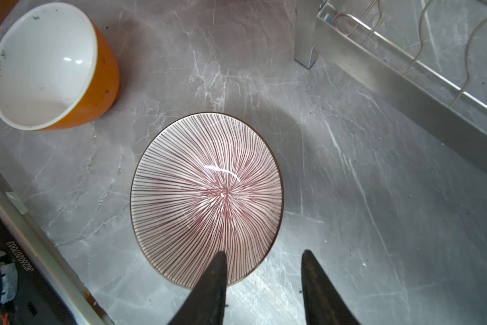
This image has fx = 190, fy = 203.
gripper close to the small bowl @ (58, 77): should it move right or left to back off?
Answer:
right
In this image, which way should the gripper move vertically to get farther from the small bowl @ (58, 77)? Answer up or down.
Answer:
down
The small bowl @ (58, 77) stays where it is. Does the pinkish radial-striped round bowl @ (206, 204) need to be moved left or right to reach it?
Answer:
left
In the picture, does the path from the pinkish radial-striped round bowl @ (206, 204) to the small bowl @ (58, 77) go down or up?
Answer:
up
If the camera-carrying gripper advances 220 mm, do the fingertips stop short of the point even with the small bowl @ (58, 77)? Answer yes or no.
Answer:
no
